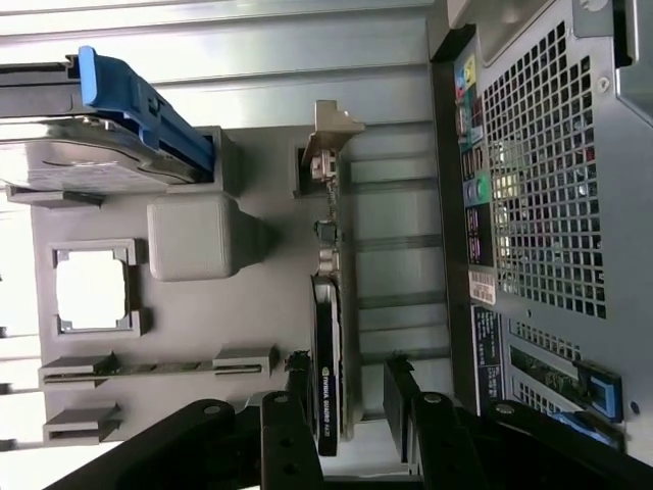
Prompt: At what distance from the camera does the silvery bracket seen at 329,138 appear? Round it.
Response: about 17 cm

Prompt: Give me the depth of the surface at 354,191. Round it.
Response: about 28 cm

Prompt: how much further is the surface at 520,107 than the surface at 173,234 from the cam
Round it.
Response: about 5 cm

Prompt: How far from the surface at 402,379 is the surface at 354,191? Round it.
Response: about 17 cm

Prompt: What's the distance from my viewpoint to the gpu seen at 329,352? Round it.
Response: about 20 cm

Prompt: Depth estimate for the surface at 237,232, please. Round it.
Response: about 15 cm

